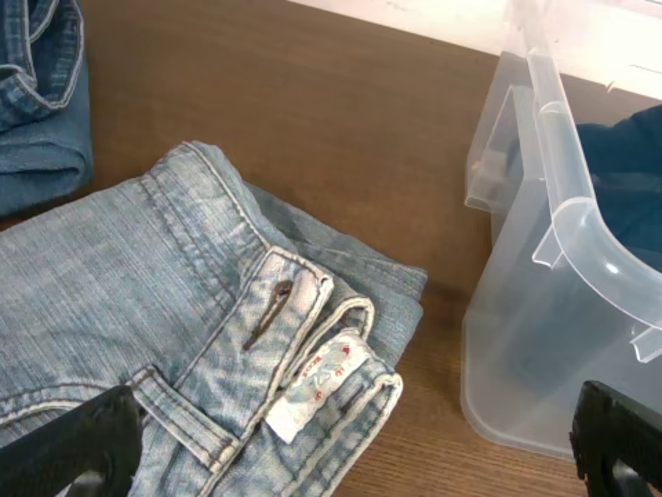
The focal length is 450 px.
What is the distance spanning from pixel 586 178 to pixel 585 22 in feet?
0.751

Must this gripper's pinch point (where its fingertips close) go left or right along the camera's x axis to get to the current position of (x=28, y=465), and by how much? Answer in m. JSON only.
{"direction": "left", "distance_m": 0.049}

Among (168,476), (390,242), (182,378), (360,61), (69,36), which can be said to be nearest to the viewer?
(168,476)

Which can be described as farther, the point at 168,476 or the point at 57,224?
the point at 57,224

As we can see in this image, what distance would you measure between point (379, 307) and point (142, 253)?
0.359 ft

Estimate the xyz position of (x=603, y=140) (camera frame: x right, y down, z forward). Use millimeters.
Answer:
(169, -67, 265)

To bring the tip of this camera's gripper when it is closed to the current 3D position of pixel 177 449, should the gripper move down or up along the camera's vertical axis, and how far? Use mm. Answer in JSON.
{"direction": "down", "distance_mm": 35}

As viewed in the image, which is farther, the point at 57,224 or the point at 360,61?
the point at 360,61

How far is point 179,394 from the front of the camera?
172 millimetres

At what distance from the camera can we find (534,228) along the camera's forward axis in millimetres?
160

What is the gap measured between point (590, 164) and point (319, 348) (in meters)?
0.203

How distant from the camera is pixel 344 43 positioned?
483 mm

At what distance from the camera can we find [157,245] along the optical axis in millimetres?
210

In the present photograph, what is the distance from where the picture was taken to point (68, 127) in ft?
0.861

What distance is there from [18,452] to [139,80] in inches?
14.48

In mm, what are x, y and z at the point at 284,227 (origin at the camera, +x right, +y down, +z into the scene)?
(-25, -12, 251)

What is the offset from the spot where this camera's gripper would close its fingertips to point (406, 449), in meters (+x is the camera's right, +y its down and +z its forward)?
(0.029, 0.059, 0.110)

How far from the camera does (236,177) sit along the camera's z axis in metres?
0.235

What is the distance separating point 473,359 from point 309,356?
9.9cm

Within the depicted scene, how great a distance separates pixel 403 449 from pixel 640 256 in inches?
5.96

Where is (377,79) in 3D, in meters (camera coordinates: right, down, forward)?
(0.046, -0.167, 0.440)

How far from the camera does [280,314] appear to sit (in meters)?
0.171

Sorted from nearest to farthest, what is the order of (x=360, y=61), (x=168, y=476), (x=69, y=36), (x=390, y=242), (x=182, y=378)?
(x=168, y=476) → (x=182, y=378) → (x=390, y=242) → (x=69, y=36) → (x=360, y=61)

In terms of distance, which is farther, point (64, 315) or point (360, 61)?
point (360, 61)

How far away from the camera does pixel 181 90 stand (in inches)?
14.79

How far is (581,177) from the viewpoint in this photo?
12.9cm

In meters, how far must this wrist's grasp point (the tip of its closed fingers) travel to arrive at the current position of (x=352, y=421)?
0.070
